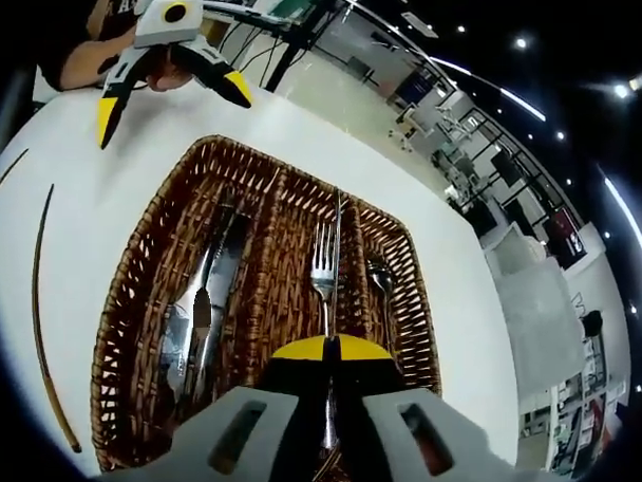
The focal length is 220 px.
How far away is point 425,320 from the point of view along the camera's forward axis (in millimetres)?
195

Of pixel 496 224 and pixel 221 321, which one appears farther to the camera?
pixel 496 224

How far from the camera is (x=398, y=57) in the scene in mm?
3851

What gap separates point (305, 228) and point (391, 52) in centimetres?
602.5

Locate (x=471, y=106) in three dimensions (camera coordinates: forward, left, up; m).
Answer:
(3.956, -3.807, 3.423)

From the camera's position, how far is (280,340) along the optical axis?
15.6cm

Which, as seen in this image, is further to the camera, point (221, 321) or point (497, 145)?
point (497, 145)

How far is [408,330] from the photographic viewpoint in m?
0.208

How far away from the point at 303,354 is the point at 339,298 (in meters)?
0.113

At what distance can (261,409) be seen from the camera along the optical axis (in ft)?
0.174

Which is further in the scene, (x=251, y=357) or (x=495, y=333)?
(x=495, y=333)

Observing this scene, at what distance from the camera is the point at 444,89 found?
13.517 ft

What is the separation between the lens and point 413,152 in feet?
12.671

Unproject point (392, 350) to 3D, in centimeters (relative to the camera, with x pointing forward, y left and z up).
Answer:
(20.1, -7.2, -11.2)

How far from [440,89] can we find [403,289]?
6.305 meters

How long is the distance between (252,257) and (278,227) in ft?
0.178

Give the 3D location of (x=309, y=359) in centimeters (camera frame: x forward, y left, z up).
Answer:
(8.1, 0.5, -4.8)

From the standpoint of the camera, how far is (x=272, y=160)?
0.194m

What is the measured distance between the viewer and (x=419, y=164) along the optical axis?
3668 millimetres

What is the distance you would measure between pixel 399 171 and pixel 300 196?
385mm

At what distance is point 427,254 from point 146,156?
0.439 meters

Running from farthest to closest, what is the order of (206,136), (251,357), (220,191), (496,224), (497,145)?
(497,145), (496,224), (220,191), (206,136), (251,357)

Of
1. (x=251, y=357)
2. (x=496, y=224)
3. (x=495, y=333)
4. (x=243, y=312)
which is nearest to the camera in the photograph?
(x=251, y=357)
